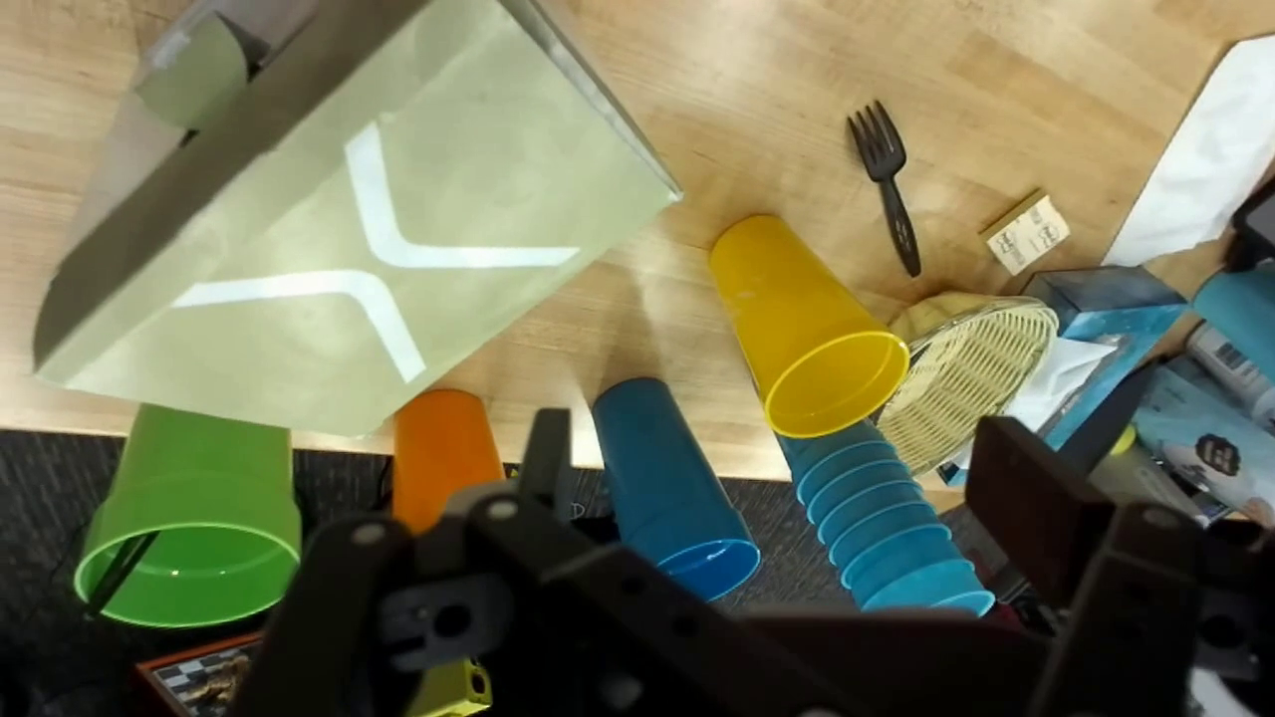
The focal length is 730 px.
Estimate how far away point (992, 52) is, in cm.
43.7
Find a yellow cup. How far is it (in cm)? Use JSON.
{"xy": [792, 310], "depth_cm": 40.7}
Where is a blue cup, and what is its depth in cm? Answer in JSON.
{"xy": [661, 477], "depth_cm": 49.0}
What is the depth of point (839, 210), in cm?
49.2
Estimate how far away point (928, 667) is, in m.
0.086
